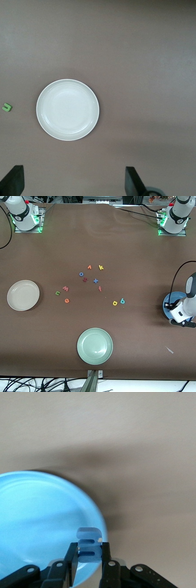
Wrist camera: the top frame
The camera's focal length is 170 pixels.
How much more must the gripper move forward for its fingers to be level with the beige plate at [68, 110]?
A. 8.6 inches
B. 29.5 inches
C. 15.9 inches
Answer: C. 15.9 inches
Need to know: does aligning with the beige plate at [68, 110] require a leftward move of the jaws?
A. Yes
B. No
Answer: A. Yes
